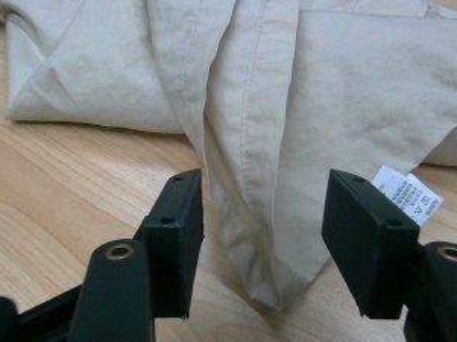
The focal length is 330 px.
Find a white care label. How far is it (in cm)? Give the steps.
Location: (418, 201)
Edge pixels: (380, 168), (432, 213)
Size in pixels = √((432 − 380)² + (213 − 168)²) = 69 px
Real size ≈ 2.5 cm
Depth = focal length × real size ÷ size in pixels = 330 × 2.5 ÷ 69 = 12.0 cm
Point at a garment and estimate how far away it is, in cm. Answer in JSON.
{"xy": [304, 87], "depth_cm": 14.4}
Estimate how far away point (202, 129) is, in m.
0.13
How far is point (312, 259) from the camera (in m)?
0.13
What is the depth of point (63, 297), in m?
0.07
